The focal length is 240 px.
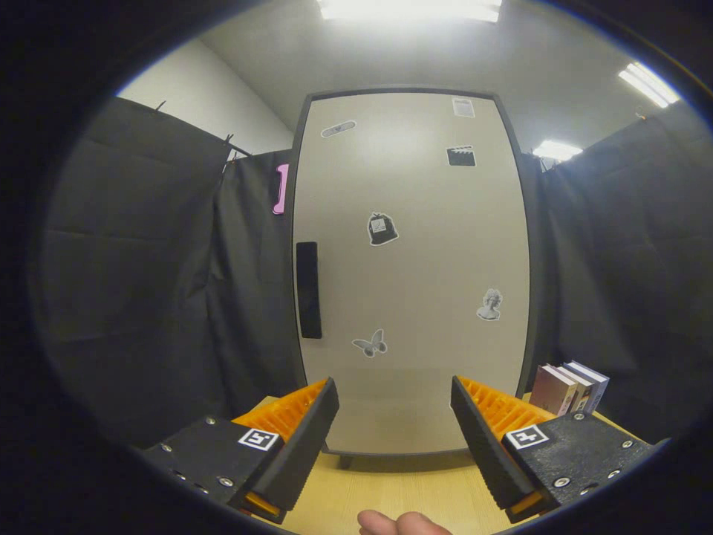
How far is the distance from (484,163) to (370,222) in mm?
196

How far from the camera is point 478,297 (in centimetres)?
28.2

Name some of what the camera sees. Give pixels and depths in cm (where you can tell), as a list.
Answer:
- wooden table (393, 490)
- dark vertical handle (308, 290): 32.8 cm
- tall pale cabinet (411, 267): 30.2 cm

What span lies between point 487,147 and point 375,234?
0.764 ft

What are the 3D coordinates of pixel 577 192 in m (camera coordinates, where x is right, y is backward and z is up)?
(0.874, -0.607, 0.367)

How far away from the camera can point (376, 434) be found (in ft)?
1.031

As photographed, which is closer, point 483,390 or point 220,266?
point 483,390

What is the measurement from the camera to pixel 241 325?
944 mm

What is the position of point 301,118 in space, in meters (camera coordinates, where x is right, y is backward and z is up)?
(-0.117, -0.344, 0.306)

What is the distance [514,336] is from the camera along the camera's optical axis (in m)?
0.269

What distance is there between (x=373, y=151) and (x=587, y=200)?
3.000 ft

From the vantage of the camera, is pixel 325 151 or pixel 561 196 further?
pixel 561 196

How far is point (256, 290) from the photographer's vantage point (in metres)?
0.980

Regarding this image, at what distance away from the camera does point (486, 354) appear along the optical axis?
278 millimetres

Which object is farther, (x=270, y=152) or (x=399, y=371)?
(x=270, y=152)

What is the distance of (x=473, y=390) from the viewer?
11.2 centimetres

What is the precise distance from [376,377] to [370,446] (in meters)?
0.195

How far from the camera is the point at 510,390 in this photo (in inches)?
10.49
